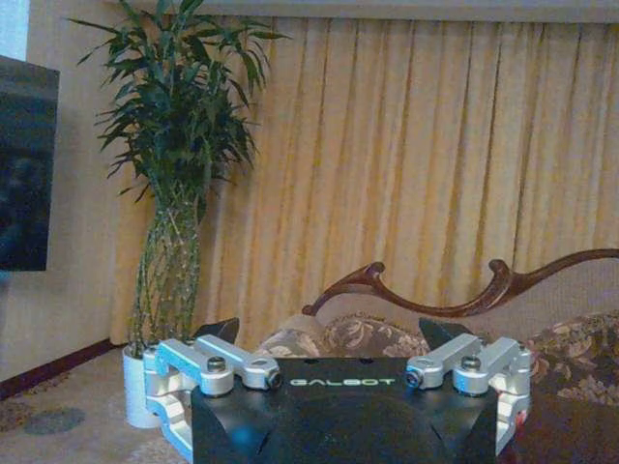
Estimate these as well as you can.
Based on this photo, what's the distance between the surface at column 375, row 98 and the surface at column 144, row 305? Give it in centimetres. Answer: ~179cm
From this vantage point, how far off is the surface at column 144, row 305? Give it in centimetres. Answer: ~190cm
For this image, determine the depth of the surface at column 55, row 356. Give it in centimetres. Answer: ~226cm
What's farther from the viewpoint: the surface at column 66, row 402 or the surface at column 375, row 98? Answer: The surface at column 375, row 98
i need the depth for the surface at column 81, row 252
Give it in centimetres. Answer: ~237cm
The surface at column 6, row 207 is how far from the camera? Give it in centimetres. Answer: ~167cm
